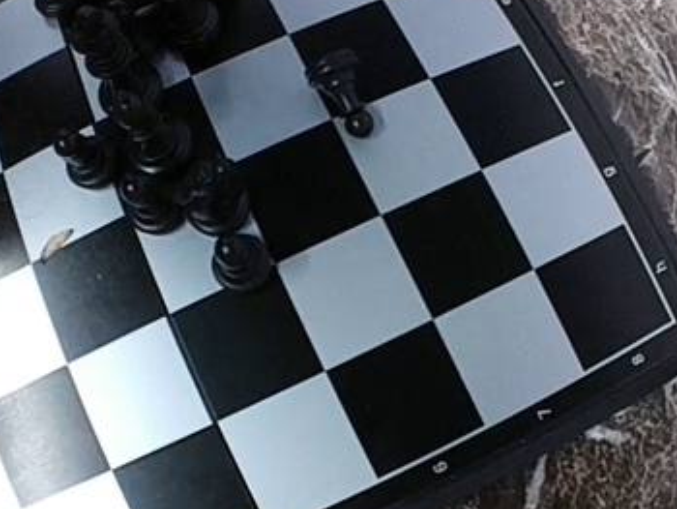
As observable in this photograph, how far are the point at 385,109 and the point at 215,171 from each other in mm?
51

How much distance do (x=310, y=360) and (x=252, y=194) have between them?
4.8 centimetres

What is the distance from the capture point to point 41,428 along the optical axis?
16.8 centimetres

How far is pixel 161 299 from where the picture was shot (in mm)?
175

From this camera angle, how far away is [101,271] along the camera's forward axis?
0.580 ft

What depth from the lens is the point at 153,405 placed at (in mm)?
169

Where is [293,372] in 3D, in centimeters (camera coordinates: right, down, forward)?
(-1.2, 3.1, 17.1)

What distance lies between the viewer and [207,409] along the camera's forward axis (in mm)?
169

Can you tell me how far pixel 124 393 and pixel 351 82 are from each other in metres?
0.104

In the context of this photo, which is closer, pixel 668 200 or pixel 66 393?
pixel 66 393

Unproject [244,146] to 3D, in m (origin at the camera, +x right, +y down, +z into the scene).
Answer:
(-0.026, -0.031, 0.184)

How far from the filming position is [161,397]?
170 mm

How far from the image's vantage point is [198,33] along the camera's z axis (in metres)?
0.185

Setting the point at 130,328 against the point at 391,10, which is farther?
the point at 391,10

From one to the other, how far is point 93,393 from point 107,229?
0.046 meters

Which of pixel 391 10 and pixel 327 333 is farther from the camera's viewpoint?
pixel 391 10

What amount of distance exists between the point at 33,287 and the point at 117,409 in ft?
0.140

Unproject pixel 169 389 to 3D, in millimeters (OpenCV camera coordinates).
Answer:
(-45, 36, 170)

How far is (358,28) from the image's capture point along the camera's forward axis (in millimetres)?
193

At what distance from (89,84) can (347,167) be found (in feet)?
0.275

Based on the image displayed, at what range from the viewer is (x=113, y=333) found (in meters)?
0.173
